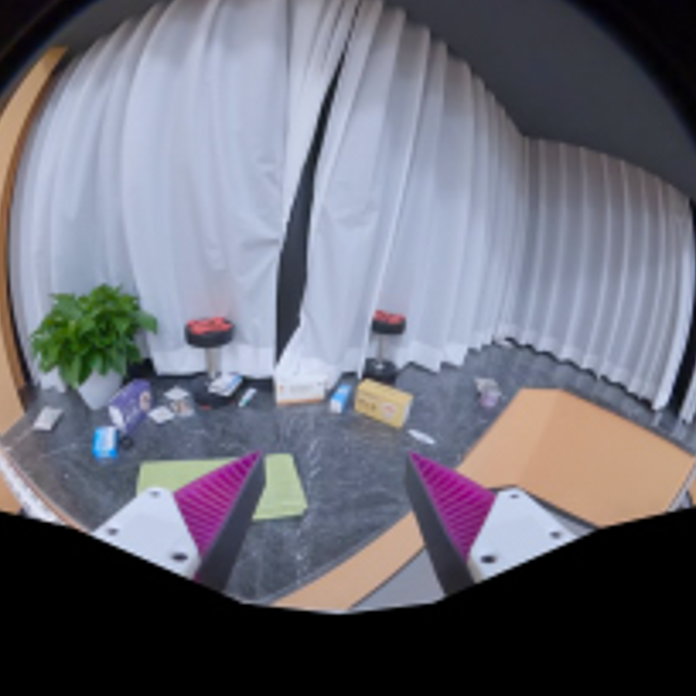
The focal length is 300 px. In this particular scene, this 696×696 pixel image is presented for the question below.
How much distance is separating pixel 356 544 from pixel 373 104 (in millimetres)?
1165

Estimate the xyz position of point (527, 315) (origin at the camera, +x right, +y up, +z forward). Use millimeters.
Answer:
(1279, 225, 1845)

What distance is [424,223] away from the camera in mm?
1046

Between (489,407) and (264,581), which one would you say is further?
(489,407)

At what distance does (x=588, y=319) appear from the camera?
150.3 centimetres

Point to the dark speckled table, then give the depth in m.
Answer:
[349,458], 0.775 m

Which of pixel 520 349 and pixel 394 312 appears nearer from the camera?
pixel 394 312

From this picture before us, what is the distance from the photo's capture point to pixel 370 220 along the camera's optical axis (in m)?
0.868

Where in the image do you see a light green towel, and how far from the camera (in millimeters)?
(278,489), 609 millimeters

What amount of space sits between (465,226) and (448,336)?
0.501 metres

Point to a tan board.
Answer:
(581, 452)

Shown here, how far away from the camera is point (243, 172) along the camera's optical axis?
0.665 metres

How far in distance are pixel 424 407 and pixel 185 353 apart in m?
0.887

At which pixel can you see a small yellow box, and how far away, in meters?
[383,400], 0.931 meters

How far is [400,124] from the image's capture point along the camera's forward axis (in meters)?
0.785

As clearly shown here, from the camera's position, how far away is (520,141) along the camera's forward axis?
136.4cm

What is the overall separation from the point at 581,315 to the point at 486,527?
7.052 feet

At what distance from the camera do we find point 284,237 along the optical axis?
33.47 inches

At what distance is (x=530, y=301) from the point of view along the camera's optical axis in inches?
71.05

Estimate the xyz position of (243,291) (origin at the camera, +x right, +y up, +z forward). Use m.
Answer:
(-0.310, 0.168, 0.845)

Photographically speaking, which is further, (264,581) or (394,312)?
(394,312)

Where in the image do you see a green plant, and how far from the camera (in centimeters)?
(93, 325), 56.1 centimeters
